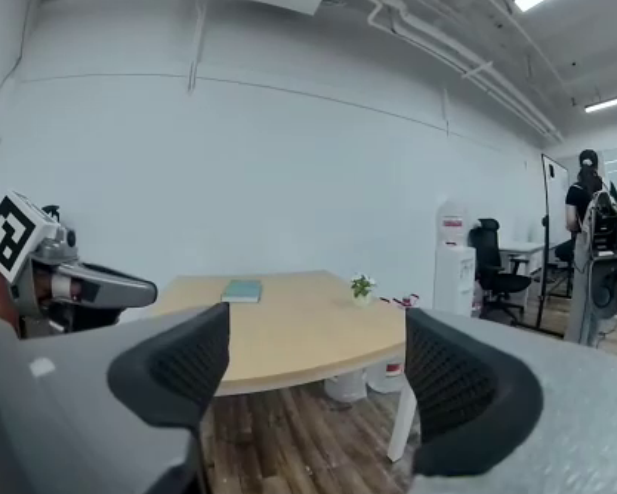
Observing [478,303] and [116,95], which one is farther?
[478,303]

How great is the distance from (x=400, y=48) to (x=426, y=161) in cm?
131.8

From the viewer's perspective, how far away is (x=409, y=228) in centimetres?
191.9

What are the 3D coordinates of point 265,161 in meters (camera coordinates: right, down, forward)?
(-0.300, -0.577, 1.443)

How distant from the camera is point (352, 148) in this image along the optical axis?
164.5 centimetres

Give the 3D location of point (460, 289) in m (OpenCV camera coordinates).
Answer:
(1.413, 0.441, 1.878)

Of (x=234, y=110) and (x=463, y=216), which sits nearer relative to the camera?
(x=234, y=110)

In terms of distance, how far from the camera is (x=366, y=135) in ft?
5.48

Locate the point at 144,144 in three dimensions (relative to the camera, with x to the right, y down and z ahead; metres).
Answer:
(-1.086, -0.626, 1.171)

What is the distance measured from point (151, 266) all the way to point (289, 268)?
916mm

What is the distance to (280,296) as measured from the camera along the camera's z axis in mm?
1092

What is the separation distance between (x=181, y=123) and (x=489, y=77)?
3149 millimetres

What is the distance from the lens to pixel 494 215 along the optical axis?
2452 mm

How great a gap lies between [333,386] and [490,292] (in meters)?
2.06

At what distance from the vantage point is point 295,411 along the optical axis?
3.940ft

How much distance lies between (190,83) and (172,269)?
1.27 metres

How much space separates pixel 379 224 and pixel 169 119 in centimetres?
176.6

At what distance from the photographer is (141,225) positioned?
1246 mm

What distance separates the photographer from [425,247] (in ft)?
6.62

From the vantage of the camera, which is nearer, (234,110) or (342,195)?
(234,110)

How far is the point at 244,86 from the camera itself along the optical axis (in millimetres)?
1314
